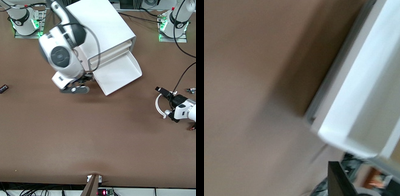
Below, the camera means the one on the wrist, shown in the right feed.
Relative to the end effector, the drawer at pixel (388, 82) falls on the right.
Only counting the approach direction, the drawer at pixel (388, 82) is forward of the fingertip plane by 10 inches.
